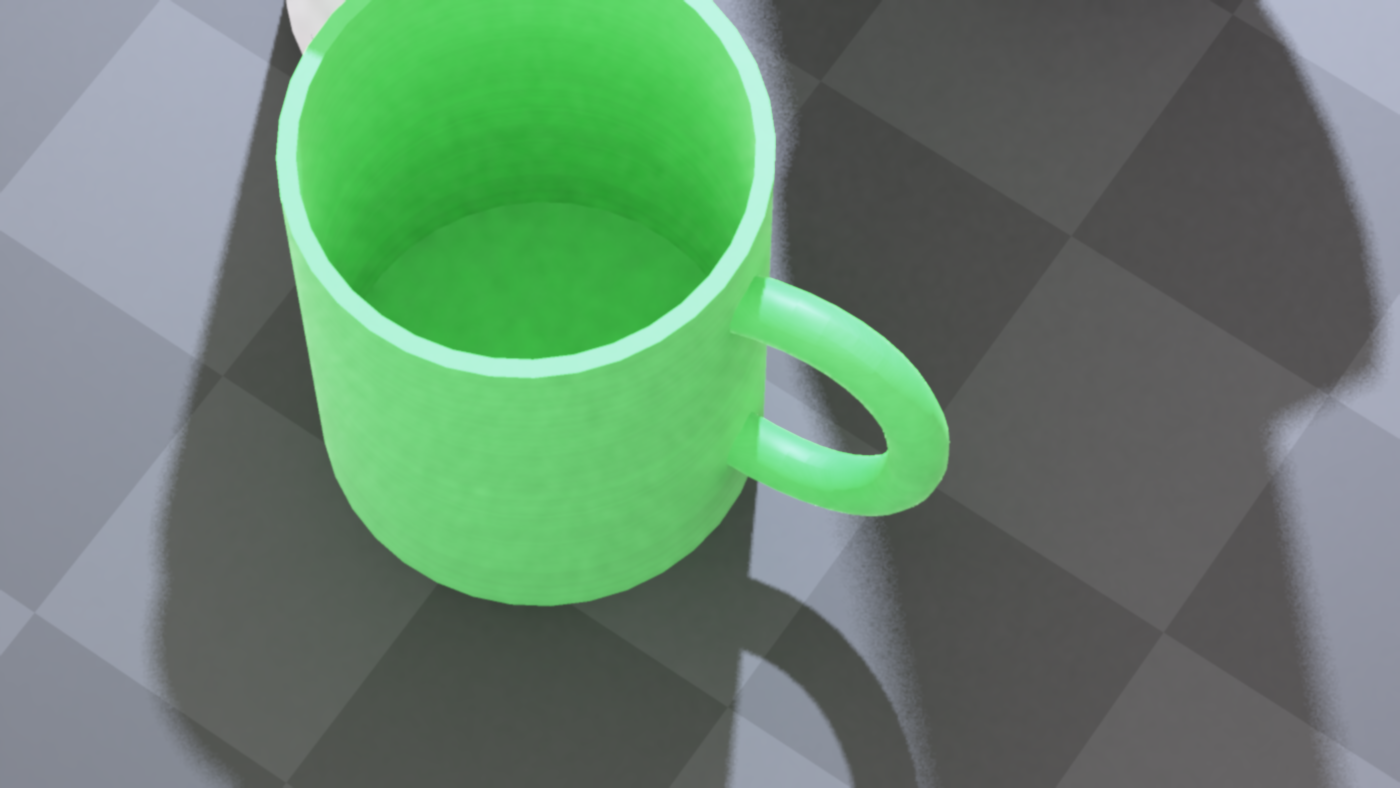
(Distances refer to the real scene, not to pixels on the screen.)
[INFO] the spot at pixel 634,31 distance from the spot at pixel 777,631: 4.4 inches.
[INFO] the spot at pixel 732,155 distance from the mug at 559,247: 2.8 inches.
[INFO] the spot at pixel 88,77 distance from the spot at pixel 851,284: 5.6 inches.
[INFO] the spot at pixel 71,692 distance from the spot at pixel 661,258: 5.0 inches.
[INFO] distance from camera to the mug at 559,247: 33.5 inches.
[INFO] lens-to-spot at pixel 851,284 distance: 33.5 inches.
